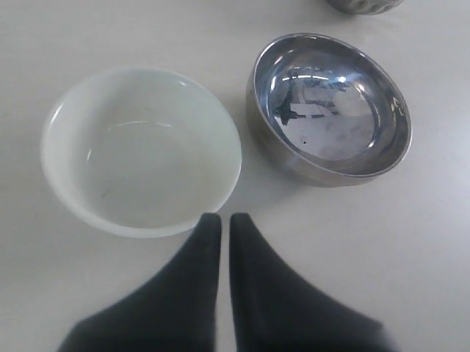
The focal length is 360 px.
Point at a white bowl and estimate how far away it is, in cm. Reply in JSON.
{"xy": [140, 151], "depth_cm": 28.2}
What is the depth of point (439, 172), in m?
0.367
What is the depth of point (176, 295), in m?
0.067
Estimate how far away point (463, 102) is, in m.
0.432
